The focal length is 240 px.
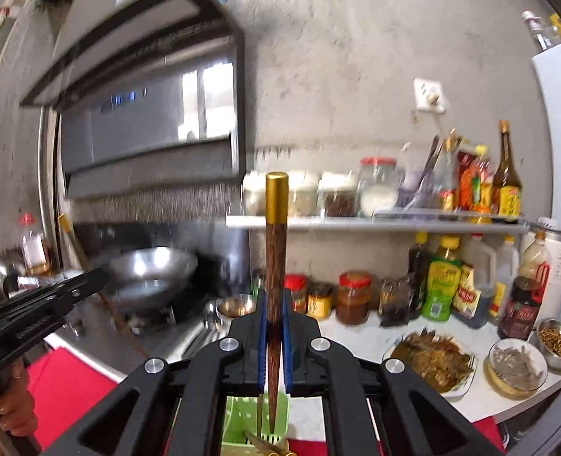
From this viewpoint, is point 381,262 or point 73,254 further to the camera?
point 73,254

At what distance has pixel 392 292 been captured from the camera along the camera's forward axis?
570 mm

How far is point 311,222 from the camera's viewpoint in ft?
1.67

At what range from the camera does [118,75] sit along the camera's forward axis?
568 mm

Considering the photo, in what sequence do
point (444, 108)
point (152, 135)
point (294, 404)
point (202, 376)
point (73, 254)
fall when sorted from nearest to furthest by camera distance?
point (202, 376)
point (294, 404)
point (444, 108)
point (152, 135)
point (73, 254)

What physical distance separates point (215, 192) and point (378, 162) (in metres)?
0.45

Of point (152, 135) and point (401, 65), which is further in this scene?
point (152, 135)

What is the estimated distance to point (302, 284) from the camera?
63.5cm

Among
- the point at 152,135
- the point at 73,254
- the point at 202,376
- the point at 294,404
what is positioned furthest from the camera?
the point at 73,254

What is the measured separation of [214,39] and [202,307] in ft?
2.56

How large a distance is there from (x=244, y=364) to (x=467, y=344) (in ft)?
2.14

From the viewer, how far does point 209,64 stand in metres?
0.54

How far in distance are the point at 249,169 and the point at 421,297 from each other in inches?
23.49

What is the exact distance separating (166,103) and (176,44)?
7.35 inches

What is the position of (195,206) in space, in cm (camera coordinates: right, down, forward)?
(-25.8, -6.6, 70.5)

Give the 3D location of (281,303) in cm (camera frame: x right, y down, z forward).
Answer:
(0.1, 3.1, 9.7)

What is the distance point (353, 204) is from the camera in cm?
52.3

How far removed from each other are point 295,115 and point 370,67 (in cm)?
25.9

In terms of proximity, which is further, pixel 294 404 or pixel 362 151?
pixel 362 151

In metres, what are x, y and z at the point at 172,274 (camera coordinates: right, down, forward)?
(-0.326, 0.138, 0.671)

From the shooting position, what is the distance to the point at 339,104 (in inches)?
22.19

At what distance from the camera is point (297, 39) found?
53.7cm

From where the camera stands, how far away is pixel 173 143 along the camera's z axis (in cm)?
61.9
